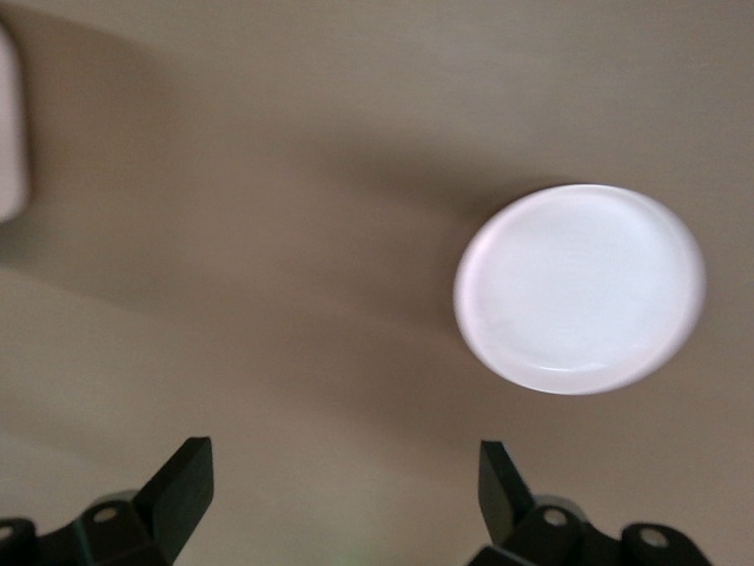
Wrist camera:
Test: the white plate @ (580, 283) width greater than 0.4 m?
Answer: no
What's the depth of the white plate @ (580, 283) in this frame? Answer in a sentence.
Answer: The depth of the white plate @ (580, 283) is 0.379 m.
